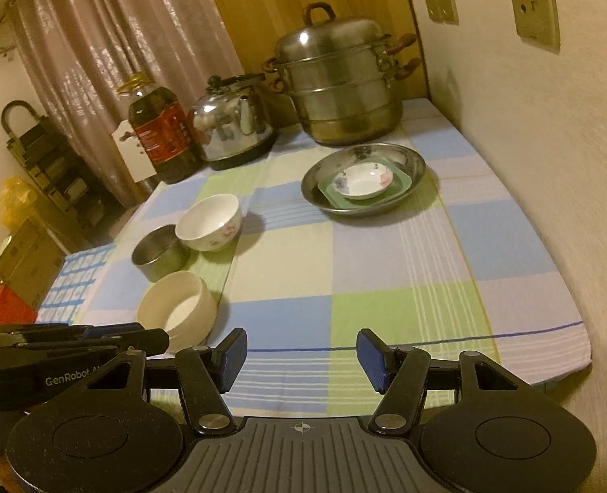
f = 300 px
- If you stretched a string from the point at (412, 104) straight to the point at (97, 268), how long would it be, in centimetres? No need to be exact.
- ~148 cm.
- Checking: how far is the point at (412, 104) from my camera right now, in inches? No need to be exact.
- ~29 in.
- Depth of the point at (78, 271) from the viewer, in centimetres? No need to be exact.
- ~128 cm.
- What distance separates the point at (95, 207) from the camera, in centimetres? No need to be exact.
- ~206 cm.
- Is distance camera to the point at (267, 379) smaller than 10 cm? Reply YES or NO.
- NO.
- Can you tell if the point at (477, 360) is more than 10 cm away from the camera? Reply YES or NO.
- NO.
